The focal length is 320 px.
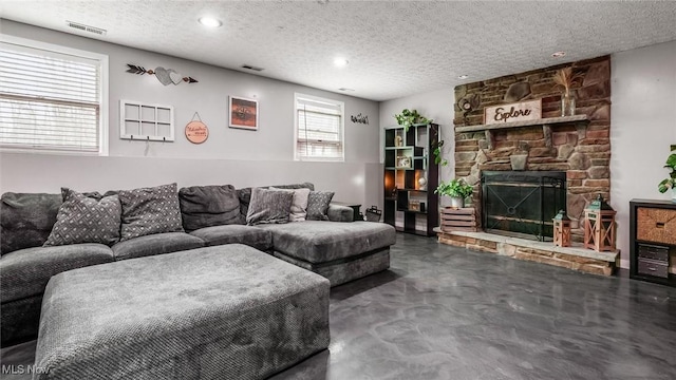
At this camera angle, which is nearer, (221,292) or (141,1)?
(221,292)

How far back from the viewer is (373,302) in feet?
8.79

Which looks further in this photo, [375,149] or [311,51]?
[375,149]

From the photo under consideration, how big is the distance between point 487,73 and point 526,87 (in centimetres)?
54

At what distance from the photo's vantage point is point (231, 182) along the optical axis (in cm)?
427

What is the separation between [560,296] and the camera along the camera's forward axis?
2.83 m

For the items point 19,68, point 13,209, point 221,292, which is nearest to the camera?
point 221,292

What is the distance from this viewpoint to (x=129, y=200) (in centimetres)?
304

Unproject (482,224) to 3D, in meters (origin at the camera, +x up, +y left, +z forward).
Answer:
(-0.52, -2.19, 4.94)

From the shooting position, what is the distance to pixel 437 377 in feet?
5.53

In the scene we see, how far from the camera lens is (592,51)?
3629mm

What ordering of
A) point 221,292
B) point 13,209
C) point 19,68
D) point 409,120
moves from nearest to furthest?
point 221,292, point 13,209, point 19,68, point 409,120

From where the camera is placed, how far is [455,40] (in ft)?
10.9

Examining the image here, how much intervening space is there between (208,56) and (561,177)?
4608mm

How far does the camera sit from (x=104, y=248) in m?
2.51

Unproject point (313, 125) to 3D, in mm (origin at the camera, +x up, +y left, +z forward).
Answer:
(1062, 406, 5305)

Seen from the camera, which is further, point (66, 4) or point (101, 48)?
point (101, 48)

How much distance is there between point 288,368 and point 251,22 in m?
2.80

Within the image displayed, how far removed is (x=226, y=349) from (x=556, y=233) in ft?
13.2

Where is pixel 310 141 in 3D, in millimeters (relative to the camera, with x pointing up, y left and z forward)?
(777, 453, 5250)

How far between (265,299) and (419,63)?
3.52 metres

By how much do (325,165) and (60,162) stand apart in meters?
3.36

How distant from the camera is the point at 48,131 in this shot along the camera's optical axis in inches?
124
